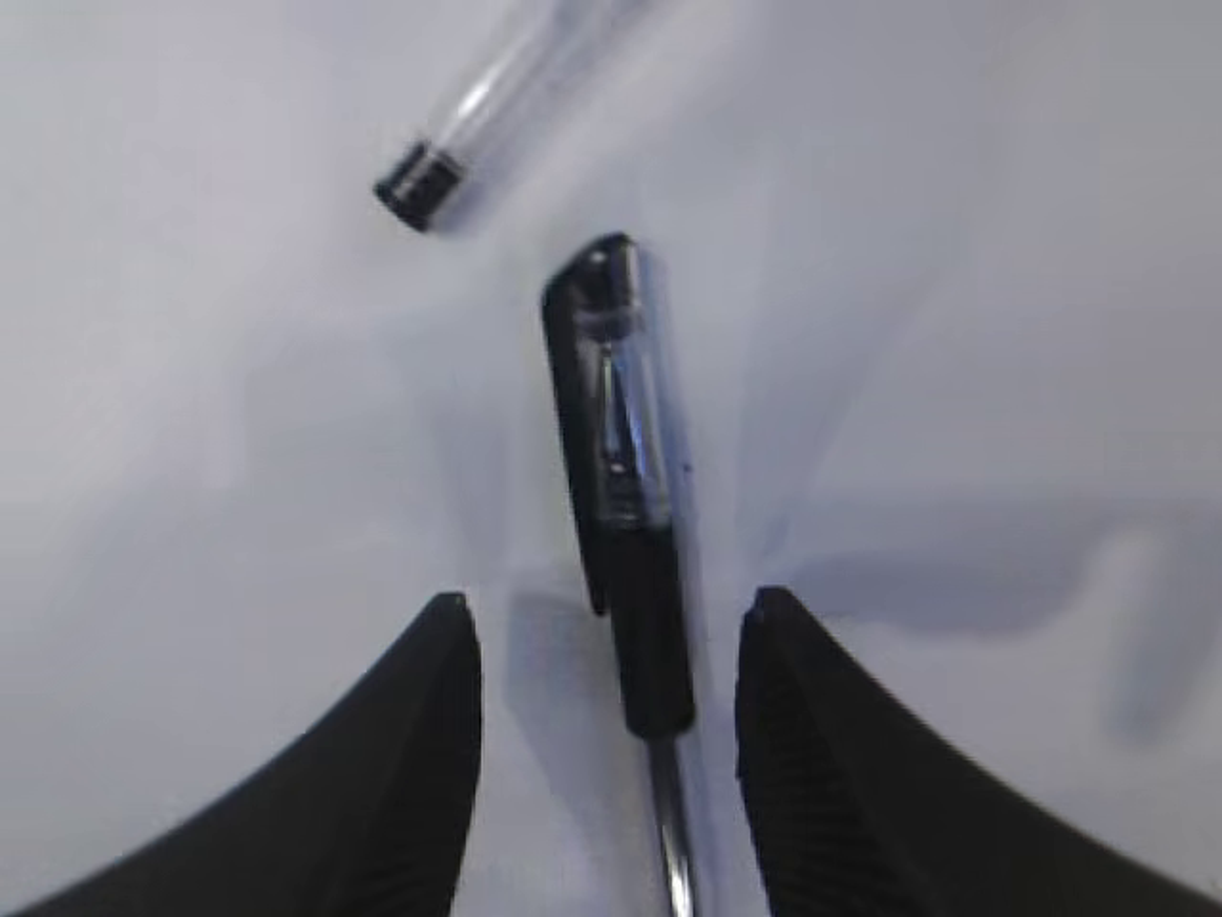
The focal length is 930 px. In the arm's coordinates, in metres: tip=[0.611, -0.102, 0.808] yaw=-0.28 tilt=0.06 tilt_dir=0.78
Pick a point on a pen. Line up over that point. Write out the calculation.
Pen: pixel (600, 354)
Where the gripper would land: (603, 594)
Gap right in the picture ~ 0.000 m
Gap up in the picture ~ 0.032 m
Picture right, in the arm's axes = (cos(yaw), sin(yaw)) = (cos(-0.28), sin(-0.28)) = (0.961, -0.276)
Picture up, in the arm's axes = (-sin(yaw), cos(yaw)) = (0.276, 0.961)
Move = gap right * picture right + gap up * picture up = 0.000 * (0.961, -0.276) + 0.032 * (0.276, 0.961) = (0.009, 0.031) m
New position = tip + move = (0.611, -0.102) + (0.009, 0.031) = (0.620, -0.071) m
Length of the move = sqrt(0.009**2 + 0.031**2) = 0.032 m
Lined up already (within 0.02 m)? 0.032 >= 0.02, so no
